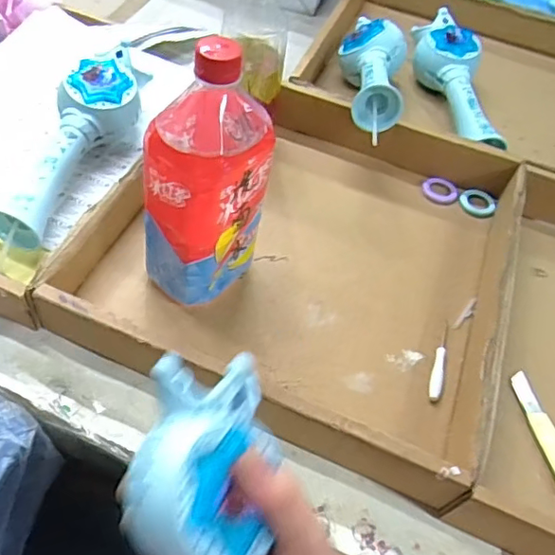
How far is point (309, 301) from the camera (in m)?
0.504
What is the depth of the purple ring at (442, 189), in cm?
62.3
